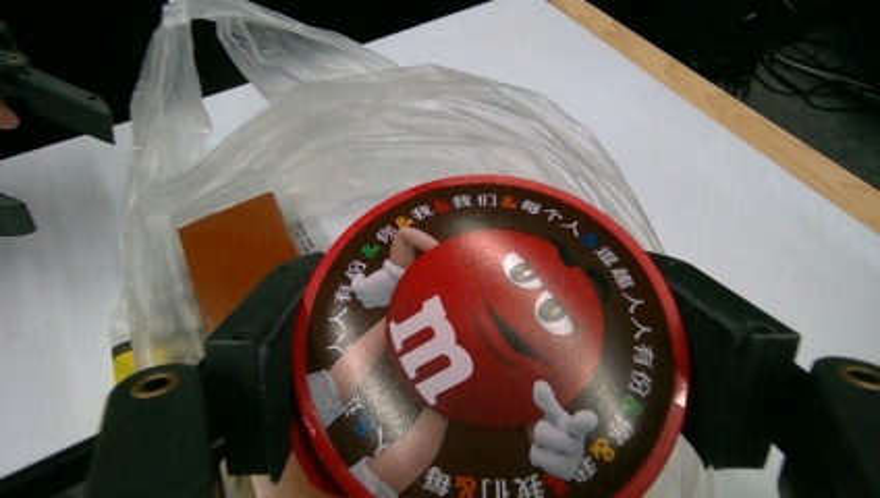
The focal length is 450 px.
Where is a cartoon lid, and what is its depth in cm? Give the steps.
Pixel: (490, 347)
Endpoints: (295, 336), (683, 336)
Size in pixels = 683 - 295 = 388 px
True size: about 6.5 cm
Depth = focal length * true size / size in pixels = 450 * 6.5 / 388 = 7.5 cm
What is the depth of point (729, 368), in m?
0.067
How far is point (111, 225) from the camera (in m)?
0.289
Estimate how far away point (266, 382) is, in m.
0.066
